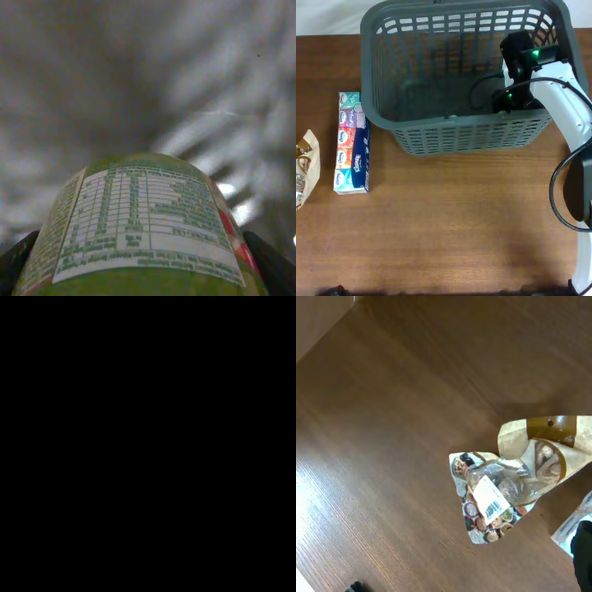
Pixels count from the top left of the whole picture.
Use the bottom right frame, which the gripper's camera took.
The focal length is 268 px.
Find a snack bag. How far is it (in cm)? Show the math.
Position in the image: (520, 481)
Endpoints: (508, 421), (547, 492)
Size in the image = √((547 − 508)² + (492 − 421)²) = 81 px
Real size ≈ 10.8 cm
Depth = focal length × real size ÷ size in the image = 268 × 10.8 ÷ 81 = 35.7 cm
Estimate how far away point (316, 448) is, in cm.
45.1
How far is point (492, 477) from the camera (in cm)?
34.0
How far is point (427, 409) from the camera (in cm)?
43.3
